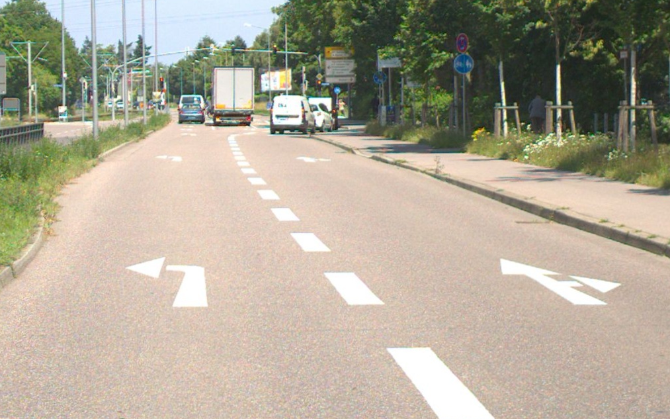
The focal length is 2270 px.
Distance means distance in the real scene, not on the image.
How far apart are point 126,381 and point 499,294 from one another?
6154 mm

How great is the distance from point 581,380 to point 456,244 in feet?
38.4

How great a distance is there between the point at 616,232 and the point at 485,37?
4333 centimetres

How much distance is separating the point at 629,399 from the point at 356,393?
1.37 meters

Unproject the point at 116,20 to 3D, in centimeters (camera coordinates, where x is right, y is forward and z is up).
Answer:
(-687, 7076, 587)

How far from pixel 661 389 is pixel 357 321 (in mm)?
3849

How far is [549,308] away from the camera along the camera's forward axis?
16429 millimetres

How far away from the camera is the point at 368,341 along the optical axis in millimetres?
14154

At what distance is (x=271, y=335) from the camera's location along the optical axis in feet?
47.3

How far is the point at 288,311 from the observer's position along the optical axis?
16122mm

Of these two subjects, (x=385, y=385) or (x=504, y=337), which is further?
(x=504, y=337)

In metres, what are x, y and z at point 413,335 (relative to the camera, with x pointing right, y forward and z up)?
(0.50, 14.44, -0.79)

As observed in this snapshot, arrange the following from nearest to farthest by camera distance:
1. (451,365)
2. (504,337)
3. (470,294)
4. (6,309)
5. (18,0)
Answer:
(451,365), (504,337), (6,309), (470,294), (18,0)

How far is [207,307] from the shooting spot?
53.8 feet

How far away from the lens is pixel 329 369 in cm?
1255

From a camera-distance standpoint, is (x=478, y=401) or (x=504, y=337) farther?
(x=504, y=337)

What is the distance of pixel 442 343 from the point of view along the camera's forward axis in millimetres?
14006

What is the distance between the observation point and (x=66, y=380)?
39.7ft

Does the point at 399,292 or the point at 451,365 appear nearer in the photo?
the point at 451,365

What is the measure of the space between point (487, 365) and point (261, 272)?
692 centimetres

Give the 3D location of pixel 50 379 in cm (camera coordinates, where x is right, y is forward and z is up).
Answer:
(-152, 1210, -91)

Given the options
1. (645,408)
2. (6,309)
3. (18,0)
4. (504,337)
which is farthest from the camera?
(18,0)

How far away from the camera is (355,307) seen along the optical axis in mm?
16441
